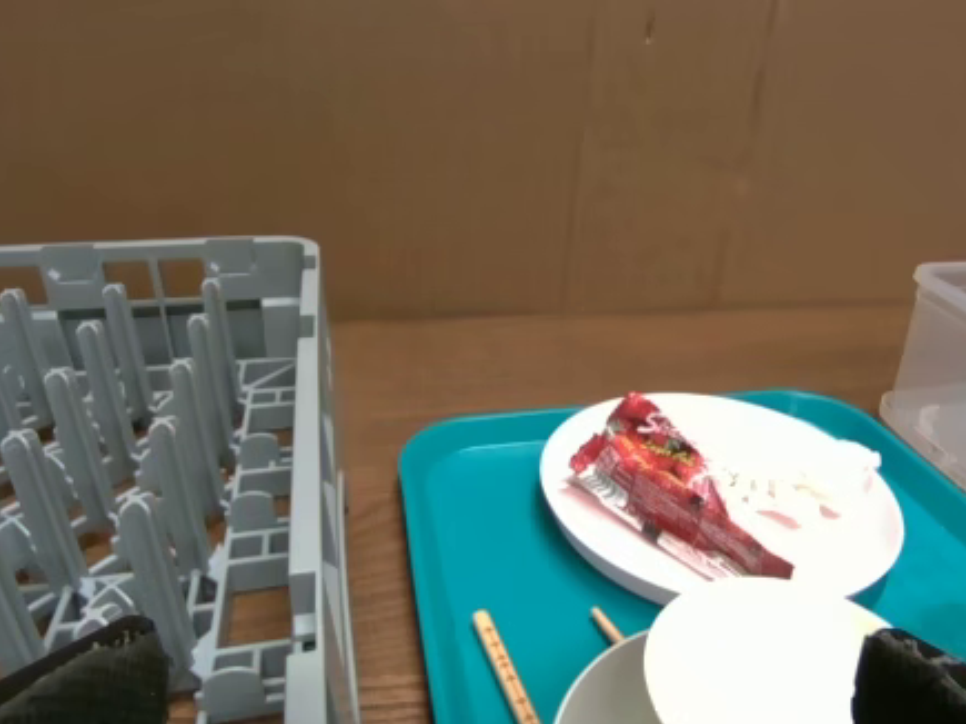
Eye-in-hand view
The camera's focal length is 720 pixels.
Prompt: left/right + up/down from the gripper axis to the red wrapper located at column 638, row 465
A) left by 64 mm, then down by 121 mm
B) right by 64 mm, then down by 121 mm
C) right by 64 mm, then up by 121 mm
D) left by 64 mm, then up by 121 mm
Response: B

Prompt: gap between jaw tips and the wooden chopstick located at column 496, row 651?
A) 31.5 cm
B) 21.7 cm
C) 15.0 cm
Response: B

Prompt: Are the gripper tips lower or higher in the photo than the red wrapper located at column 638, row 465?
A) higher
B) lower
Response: B

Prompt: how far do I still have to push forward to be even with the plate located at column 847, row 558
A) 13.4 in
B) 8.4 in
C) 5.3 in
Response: B

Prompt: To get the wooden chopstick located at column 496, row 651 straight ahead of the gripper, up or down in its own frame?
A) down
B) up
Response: A

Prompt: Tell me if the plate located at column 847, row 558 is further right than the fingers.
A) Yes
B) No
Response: A

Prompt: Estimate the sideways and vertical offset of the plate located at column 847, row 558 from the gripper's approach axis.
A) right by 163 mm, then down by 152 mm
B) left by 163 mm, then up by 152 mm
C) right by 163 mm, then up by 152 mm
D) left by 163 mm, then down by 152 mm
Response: A

